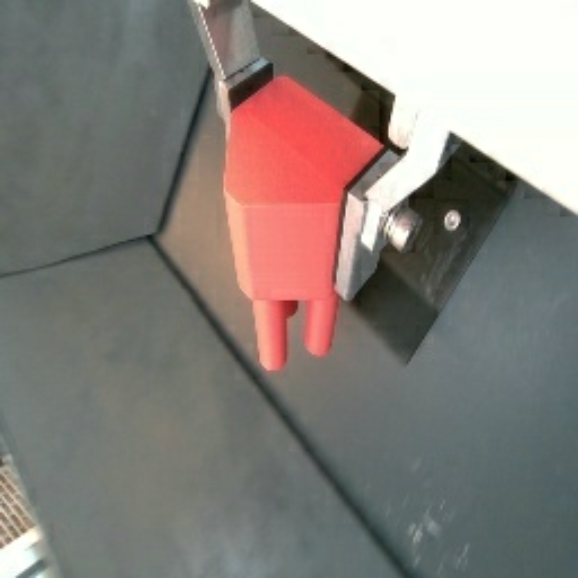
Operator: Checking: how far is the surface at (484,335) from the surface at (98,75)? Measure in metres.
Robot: 0.38 m
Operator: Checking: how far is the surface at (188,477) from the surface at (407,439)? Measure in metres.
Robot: 0.19 m
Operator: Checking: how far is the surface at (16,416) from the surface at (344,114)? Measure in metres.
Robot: 0.38 m
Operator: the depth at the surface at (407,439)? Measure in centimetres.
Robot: 28 cm
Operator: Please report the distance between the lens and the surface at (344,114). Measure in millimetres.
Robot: 285 mm
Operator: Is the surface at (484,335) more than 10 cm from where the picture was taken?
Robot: Yep
